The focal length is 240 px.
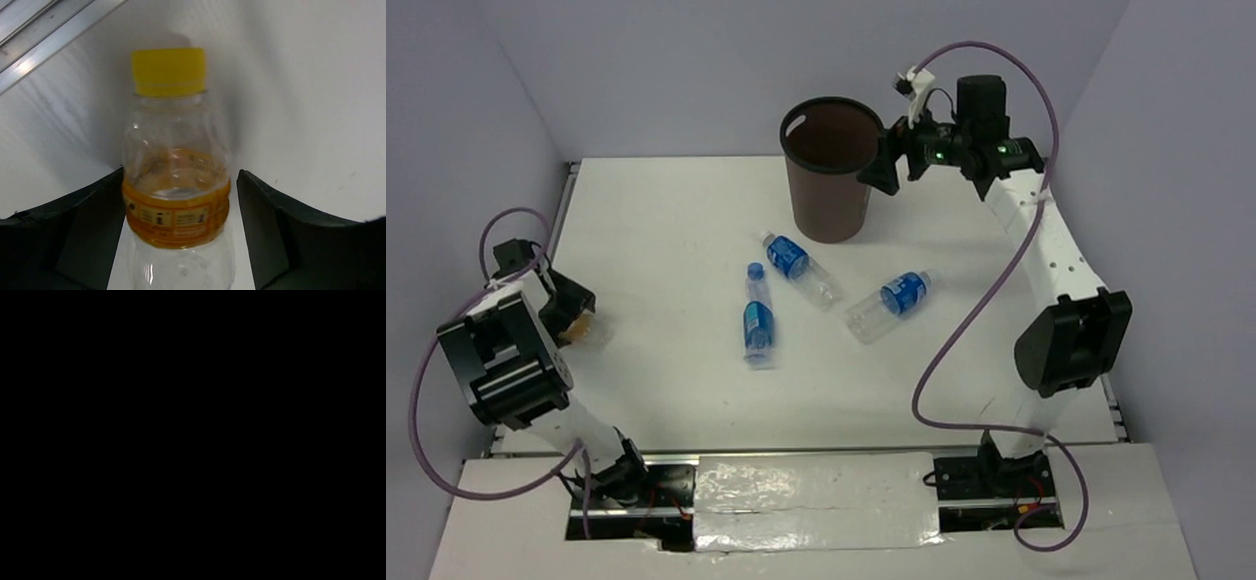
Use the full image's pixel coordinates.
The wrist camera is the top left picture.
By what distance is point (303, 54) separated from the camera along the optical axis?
139mm

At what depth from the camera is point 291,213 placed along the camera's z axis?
7.9 cm

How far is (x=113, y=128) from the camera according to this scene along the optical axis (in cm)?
13.8

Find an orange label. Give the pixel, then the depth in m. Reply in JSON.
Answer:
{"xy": [176, 219], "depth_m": 0.107}

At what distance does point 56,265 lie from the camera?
70 millimetres

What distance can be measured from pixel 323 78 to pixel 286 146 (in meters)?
0.050

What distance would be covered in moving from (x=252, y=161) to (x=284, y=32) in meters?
0.084

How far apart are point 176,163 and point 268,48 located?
83mm

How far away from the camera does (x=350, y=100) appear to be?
0.159 m

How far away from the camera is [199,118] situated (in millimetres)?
137

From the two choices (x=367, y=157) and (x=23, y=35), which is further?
(x=367, y=157)

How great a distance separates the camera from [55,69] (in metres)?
0.118

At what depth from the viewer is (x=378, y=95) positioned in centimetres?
16.2

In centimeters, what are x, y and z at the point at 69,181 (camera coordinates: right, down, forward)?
(-7.9, 2.2, 15.0)

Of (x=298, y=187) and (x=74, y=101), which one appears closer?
(x=74, y=101)

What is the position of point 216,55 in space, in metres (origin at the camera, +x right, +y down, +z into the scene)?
(0.013, -0.050, 0.130)

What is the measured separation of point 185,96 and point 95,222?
75 millimetres
